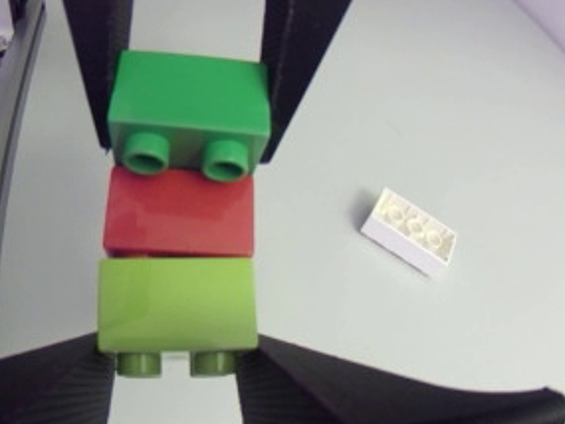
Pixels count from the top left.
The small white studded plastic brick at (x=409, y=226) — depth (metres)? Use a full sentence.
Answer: The camera depth at the small white studded plastic brick at (x=409, y=226) is 0.30 metres.
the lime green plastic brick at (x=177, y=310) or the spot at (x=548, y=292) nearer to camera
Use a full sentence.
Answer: The nearer to the camera, of the lime green plastic brick at (x=177, y=310) and the spot at (x=548, y=292), is the lime green plastic brick at (x=177, y=310).
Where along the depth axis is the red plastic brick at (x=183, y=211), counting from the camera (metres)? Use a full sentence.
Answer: As far as I can tell, the red plastic brick at (x=183, y=211) is 0.09 metres from the camera.
